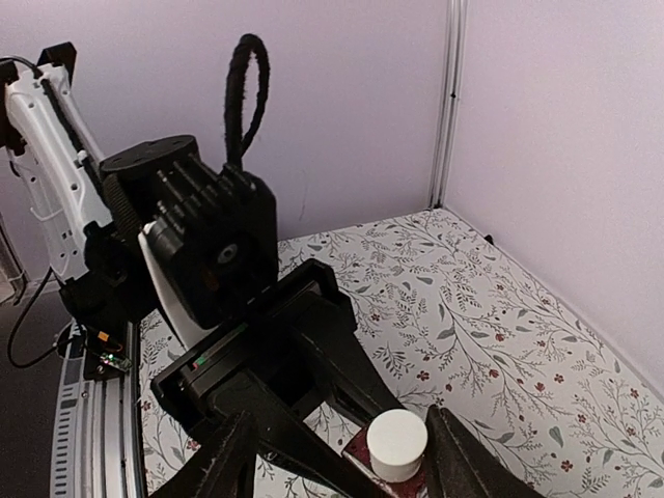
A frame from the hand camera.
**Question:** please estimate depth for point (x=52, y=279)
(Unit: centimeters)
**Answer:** about 58.9 cm

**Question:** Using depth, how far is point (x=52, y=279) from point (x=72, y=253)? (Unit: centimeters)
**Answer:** about 36.0 cm

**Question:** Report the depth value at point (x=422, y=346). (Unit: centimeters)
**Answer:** about 49.4 cm

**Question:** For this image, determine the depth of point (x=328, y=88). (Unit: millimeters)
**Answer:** about 653 mm

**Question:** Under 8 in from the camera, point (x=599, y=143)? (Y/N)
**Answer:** N

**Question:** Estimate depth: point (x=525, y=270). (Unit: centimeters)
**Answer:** about 66.4 cm

